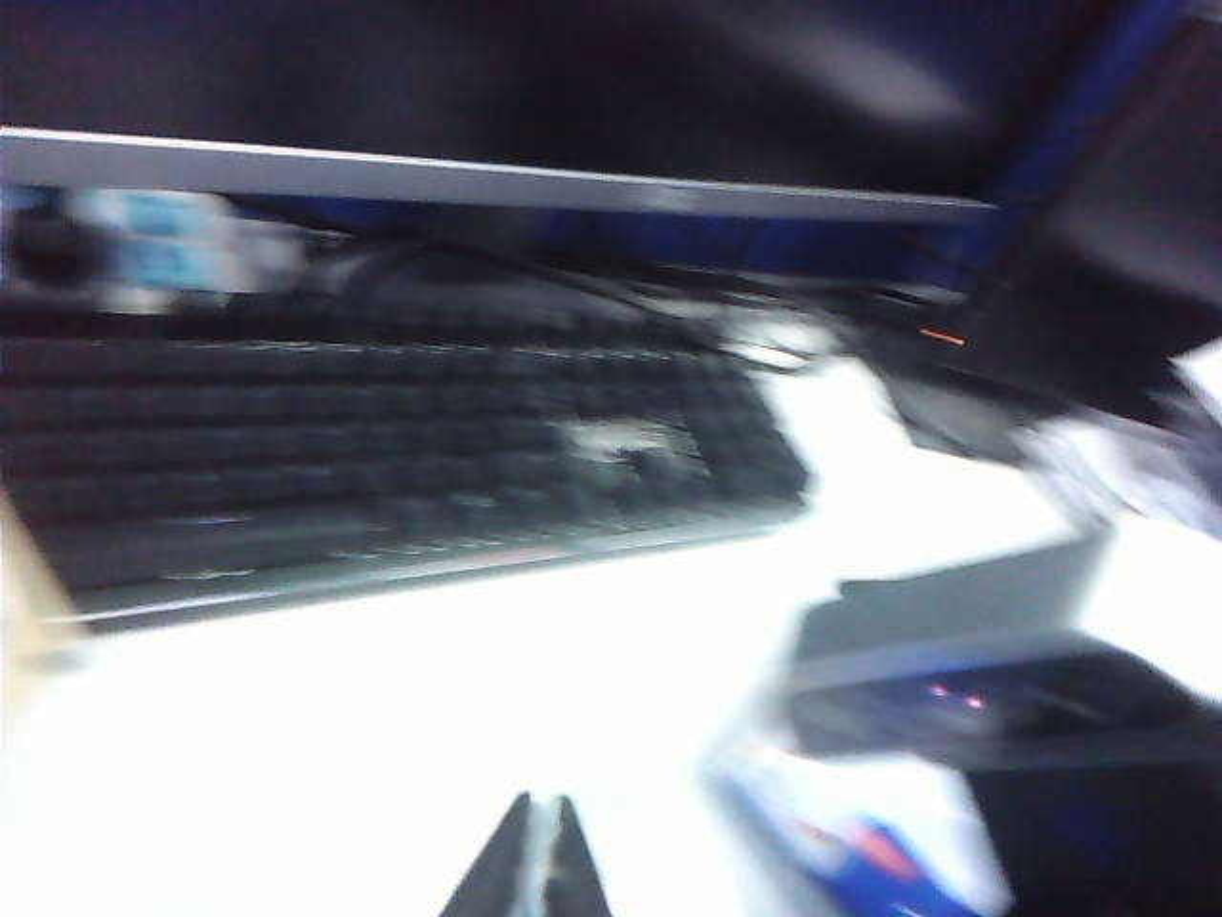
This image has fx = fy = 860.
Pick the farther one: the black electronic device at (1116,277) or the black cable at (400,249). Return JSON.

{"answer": "black electronic device"}

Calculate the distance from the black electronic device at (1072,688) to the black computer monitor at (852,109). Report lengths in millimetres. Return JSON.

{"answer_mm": 361}

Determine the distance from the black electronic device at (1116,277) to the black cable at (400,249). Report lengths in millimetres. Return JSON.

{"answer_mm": 482}

